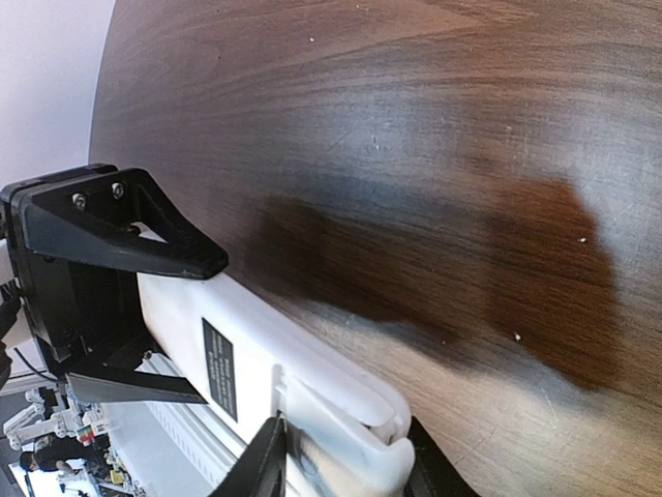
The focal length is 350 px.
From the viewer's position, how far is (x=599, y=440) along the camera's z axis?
94 mm

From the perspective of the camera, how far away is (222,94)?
0.215 m

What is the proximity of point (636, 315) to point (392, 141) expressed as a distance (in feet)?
0.383

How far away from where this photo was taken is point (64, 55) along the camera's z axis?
433mm

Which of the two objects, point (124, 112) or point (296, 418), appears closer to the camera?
point (296, 418)

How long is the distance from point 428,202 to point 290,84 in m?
0.102

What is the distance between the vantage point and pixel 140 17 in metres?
0.332

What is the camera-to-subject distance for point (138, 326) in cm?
15.7

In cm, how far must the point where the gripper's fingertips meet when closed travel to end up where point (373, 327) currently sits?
6.8

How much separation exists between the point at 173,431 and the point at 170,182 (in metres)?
0.276

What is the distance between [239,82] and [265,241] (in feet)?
0.344

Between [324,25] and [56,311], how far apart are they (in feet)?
0.616

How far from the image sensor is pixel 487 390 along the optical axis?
12.4cm

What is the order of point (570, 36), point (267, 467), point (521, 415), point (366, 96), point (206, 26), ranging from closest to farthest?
point (267, 467) < point (570, 36) < point (521, 415) < point (366, 96) < point (206, 26)

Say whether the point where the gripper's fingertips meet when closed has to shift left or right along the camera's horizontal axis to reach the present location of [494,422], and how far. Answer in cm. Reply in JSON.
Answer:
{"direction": "right", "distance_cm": 6.4}

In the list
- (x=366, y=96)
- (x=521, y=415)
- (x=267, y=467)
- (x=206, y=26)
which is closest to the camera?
(x=267, y=467)

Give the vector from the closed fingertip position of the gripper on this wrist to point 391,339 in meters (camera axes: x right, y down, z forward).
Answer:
(0.023, -0.014, 0.059)

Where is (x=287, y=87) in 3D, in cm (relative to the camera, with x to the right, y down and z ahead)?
(-2.7, -8.6, 17.7)

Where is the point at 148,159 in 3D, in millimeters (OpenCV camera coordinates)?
(-183, -84, 303)

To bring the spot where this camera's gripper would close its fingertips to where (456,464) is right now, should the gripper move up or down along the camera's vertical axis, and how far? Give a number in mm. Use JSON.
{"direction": "down", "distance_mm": 45}

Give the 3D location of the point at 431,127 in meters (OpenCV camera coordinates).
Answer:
(0.038, -0.047, 0.130)

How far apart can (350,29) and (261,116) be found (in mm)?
73

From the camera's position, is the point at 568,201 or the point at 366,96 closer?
the point at 568,201

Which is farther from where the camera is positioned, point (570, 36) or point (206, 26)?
point (206, 26)

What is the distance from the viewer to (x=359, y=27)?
14.4 centimetres

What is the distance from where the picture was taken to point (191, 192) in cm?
24.7

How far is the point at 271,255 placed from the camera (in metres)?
0.195
